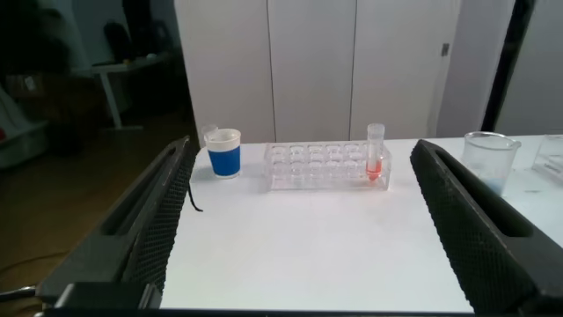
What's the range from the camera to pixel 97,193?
206 cm

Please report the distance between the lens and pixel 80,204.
193 cm

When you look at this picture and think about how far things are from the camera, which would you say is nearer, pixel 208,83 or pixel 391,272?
Pixel 391,272

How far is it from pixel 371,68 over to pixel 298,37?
36 cm

